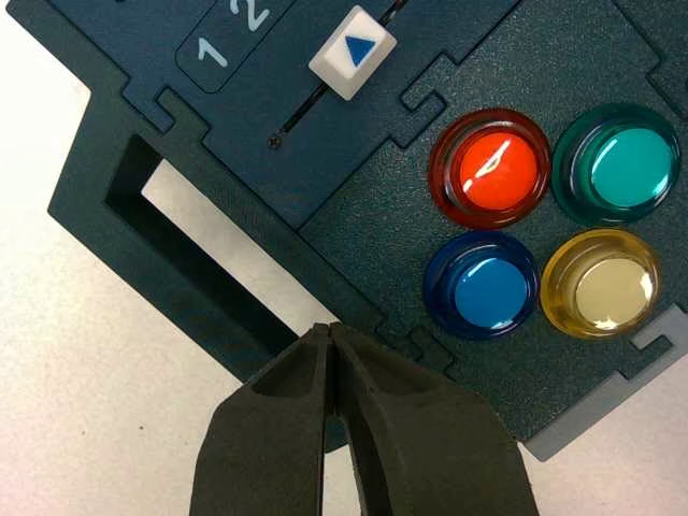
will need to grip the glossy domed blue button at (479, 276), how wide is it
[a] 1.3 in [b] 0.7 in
[a]
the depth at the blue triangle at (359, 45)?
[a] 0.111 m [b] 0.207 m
[a]
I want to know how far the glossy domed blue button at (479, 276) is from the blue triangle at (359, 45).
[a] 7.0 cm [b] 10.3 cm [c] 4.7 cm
[a]
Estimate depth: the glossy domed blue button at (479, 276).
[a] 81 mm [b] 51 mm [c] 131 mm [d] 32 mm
[c]
